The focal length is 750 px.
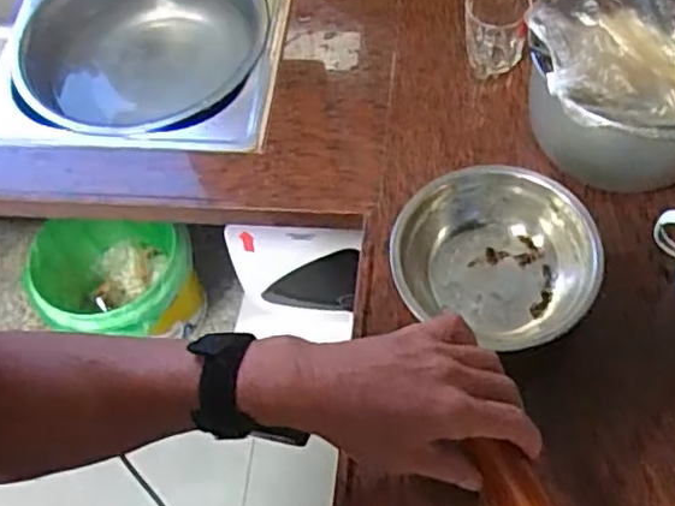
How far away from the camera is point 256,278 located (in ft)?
4.315

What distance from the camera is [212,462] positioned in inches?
52.12

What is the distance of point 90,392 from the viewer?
1.436ft

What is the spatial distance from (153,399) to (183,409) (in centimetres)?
1.8

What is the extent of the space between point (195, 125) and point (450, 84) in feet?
0.968

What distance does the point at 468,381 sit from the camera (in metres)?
0.457

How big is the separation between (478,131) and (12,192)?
0.503 meters

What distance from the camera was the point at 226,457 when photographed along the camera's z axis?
1326mm

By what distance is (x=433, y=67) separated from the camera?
2.804 ft

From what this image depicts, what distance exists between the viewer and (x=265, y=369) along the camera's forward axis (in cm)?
43.9

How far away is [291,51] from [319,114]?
0.106 metres

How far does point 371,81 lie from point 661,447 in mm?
484

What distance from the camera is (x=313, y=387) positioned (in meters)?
0.441

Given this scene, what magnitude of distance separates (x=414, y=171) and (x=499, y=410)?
38.3 cm

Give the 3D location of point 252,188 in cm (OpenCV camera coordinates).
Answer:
(-8.7, -6.9, 79.7)

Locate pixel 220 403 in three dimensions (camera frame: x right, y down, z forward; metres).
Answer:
(-0.067, 0.087, 0.446)

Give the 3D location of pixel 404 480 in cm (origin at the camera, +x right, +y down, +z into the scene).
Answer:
(5.8, 18.8, 62.4)

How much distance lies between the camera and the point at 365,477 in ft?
2.048
